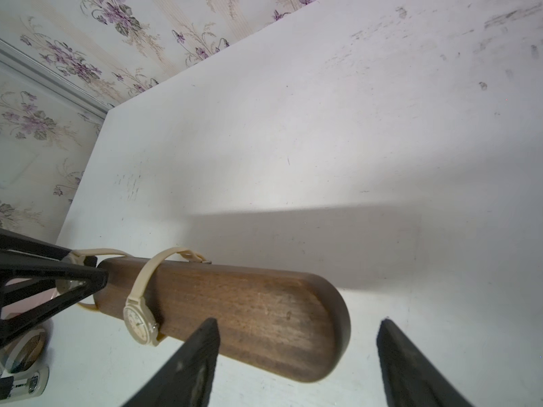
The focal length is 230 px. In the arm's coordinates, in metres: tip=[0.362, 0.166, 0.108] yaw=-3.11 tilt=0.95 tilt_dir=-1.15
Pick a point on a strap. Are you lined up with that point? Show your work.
Strap: pixel (134, 294)
Spot straight below the gripper: (312, 328)
Gap right in the picture ≈ -0.143 m
Gap up in the picture ≈ 0.015 m
Picture right, in the arm's axes = (cos(yaw), sin(yaw)) = (cos(-3.11), sin(-3.11)) = (-1.000, -0.032)
Picture up, in the arm's axes = (-sin(yaw), cos(yaw)) = (0.032, -1.000)
Move = gap right * picture right + gap up * picture up = -0.143 * (-1.000, -0.032) + 0.015 * (0.032, -1.000) = (0.143, -0.010) m
Goal = tip + move = (0.362, 0.166) + (0.143, -0.010) = (0.505, 0.156) m
Distance to move = sqrt(0.143^2 + (-0.010)^2) = 0.143 m
Lined up (within 0.02 m)? 0.143 >= 0.02, so no
